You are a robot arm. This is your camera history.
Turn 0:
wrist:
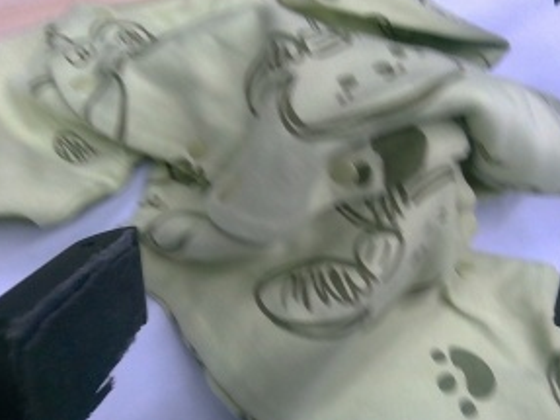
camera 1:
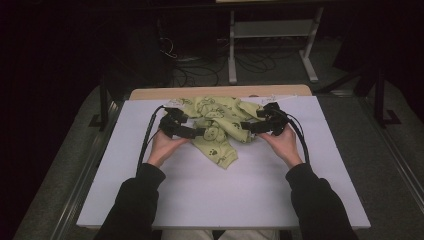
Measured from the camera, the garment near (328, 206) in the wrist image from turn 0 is 144 mm away.
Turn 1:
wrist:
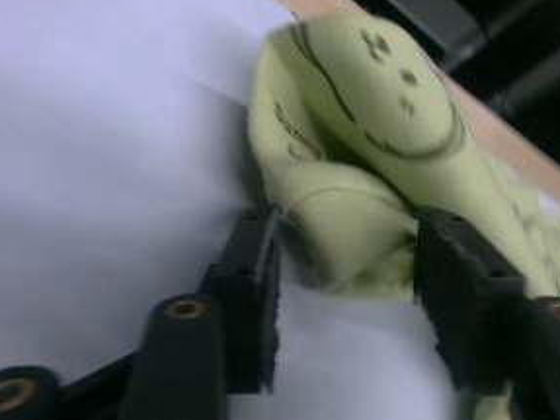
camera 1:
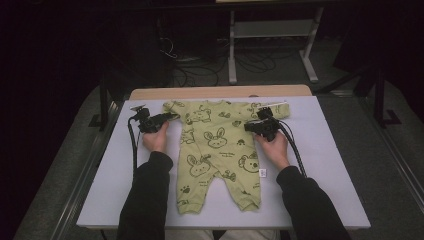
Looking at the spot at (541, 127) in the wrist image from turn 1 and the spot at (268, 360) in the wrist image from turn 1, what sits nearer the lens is the spot at (268, 360) in the wrist image from turn 1.
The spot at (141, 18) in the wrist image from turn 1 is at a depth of 124 mm.
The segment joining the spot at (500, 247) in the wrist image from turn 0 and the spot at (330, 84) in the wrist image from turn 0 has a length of 140 mm.
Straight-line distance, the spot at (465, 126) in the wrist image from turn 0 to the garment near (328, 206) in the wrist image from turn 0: 57 mm.
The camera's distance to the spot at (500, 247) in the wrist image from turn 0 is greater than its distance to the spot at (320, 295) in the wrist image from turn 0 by 75 mm.
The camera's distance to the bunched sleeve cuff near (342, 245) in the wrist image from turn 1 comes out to 89 mm.
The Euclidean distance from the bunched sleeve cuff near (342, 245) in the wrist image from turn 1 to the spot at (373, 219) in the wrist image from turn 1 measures 12 mm.
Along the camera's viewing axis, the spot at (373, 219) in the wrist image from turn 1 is 97 mm out.
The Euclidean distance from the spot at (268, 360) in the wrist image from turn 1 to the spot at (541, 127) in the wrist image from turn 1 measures 1595 mm.
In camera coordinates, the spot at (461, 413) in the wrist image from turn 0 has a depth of 155 mm.
